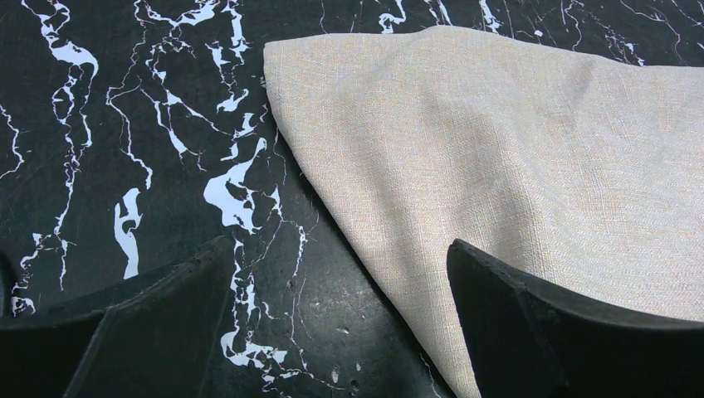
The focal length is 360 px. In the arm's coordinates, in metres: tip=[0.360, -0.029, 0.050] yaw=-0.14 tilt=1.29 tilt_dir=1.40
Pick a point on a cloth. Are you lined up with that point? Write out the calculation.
Cloth: pixel (480, 137)
Where the gripper would land if it went straight down: (331, 267)
Offset right in the image ≈ 0.078 m
Offset up in the image ≈ 0.069 m
Image right, in the arm's axes = (cos(yaw), sin(yaw)) = (cos(-0.14), sin(-0.14)) = (0.990, -0.140)
Image up, in the arm's axes = (-sin(yaw), cos(yaw)) = (0.140, 0.990)
Move = offset right * image right + offset up * image up = 0.078 * (0.990, -0.140) + 0.069 * (0.140, 0.990) = (0.087, 0.057) m
Goal = tip + move = (0.360, -0.029) + (0.087, 0.057) = (0.447, 0.028) m
Distance to move = sqrt(0.087^2 + 0.057^2) = 0.104 m
Lined up (within 0.02 m)? 0.104 >= 0.02, so no
